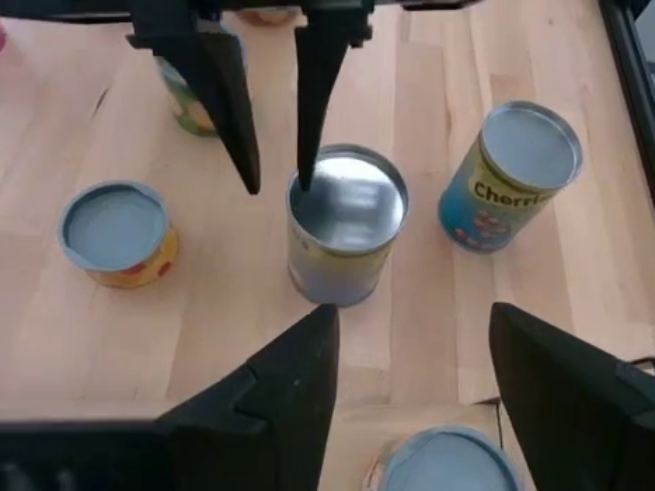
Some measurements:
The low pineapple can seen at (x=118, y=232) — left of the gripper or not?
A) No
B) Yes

B

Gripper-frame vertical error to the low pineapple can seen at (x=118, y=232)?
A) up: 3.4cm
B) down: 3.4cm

B

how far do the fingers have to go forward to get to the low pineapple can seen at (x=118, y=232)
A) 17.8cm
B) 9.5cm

A

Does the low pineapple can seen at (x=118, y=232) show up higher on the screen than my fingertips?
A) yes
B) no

A

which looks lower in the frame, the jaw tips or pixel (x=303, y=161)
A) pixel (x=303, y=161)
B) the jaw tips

B

